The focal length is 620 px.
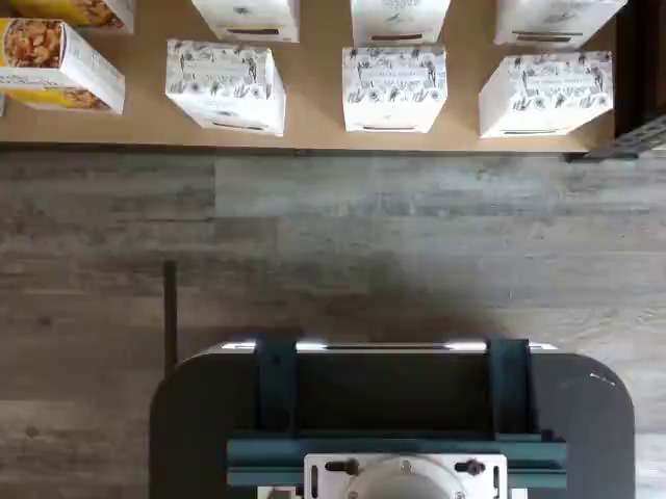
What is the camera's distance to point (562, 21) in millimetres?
805

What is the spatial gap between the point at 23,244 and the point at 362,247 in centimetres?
53.9

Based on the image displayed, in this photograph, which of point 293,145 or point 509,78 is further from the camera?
point 293,145

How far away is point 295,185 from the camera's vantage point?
0.993 m

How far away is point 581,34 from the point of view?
848 millimetres

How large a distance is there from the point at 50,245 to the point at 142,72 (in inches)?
12.31

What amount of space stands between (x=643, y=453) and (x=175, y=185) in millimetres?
839

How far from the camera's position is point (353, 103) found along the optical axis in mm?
748

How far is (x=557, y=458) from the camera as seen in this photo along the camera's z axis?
0.560 metres

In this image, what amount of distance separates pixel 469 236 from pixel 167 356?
1.686 feet

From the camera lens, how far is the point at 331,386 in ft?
2.055

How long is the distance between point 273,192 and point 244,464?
0.504m

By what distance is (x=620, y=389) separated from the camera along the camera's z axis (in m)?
0.626

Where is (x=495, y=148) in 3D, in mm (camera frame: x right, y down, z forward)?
(224, -164, 915)

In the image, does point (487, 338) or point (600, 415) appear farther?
point (487, 338)

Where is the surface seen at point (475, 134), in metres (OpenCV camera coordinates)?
(0.193, -0.183, 0.912)

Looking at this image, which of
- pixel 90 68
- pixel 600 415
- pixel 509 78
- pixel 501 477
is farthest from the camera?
pixel 90 68

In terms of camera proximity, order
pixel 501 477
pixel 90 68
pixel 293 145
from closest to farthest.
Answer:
pixel 501 477
pixel 90 68
pixel 293 145

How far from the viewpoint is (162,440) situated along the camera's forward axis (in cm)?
65.3

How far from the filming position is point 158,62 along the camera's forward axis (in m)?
0.933

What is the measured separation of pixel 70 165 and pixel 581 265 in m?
0.819

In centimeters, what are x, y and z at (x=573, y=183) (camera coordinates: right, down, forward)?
(36.0, -12.0, 97.9)

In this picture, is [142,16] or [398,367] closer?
[398,367]
